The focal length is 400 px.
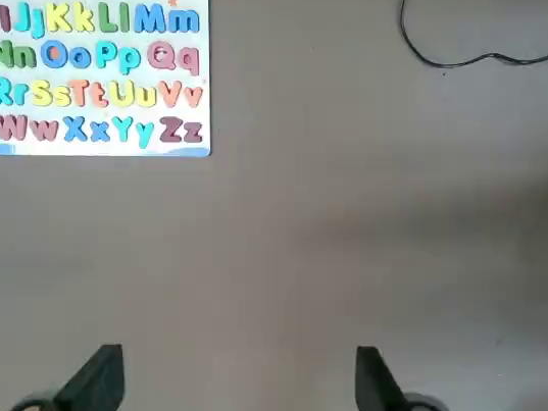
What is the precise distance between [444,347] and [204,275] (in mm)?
374

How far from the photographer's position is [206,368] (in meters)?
0.592

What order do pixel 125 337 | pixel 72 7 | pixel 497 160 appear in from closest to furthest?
pixel 72 7 → pixel 497 160 → pixel 125 337

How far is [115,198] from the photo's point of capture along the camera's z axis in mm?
542

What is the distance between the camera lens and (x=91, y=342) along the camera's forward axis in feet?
1.910

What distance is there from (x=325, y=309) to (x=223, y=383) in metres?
0.198

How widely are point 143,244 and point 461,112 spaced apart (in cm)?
46.6

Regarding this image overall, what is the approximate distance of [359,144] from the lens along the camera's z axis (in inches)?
20.97

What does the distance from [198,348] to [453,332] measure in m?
0.382

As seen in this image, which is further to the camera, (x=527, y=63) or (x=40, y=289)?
(x=40, y=289)

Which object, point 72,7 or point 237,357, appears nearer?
point 72,7

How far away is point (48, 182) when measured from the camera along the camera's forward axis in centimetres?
53.6

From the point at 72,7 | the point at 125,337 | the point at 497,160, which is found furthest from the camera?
the point at 125,337

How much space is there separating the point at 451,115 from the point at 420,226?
0.152m

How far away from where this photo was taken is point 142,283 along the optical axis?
1.855ft

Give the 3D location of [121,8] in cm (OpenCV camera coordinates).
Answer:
(-18.9, -24.5, 49.5)

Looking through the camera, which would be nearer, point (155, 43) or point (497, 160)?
point (155, 43)

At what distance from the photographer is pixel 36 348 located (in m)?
0.583

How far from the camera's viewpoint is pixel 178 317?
576mm

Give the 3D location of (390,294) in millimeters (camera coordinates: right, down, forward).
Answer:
(168, 129, 573)

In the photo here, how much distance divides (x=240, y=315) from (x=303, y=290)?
0.101 metres

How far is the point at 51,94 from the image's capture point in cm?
51.4

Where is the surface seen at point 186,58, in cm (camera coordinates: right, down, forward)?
(-11.2, -18.6, 50.7)
